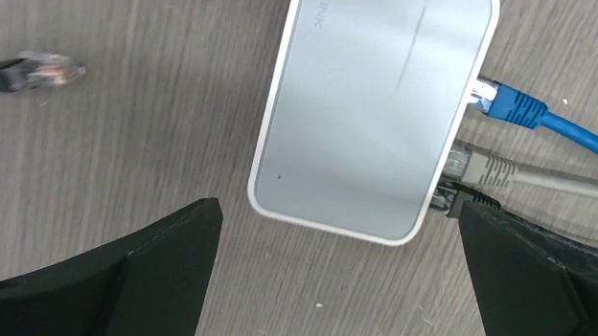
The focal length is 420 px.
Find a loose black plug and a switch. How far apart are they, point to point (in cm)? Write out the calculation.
Loose black plug: pixel (42, 70), depth ≈ 14.3 cm
Switch: pixel (377, 99), depth ≈ 14.7 cm
Offset in the image plane ≈ 11.7 cm
Depth offset = 14.7 - 14.3 = 0.4 cm
Straight-line distance = √(offset in the image plane² + depth offset²) = √(11.7² + 0.4²) = 11.7 cm
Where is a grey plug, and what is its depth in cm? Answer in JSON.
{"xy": [478, 167], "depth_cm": 16.6}
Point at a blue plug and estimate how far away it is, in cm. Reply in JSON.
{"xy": [507, 103], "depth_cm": 15.8}
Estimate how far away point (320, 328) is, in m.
0.205
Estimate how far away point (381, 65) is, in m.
0.143
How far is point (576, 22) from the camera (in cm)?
16.4
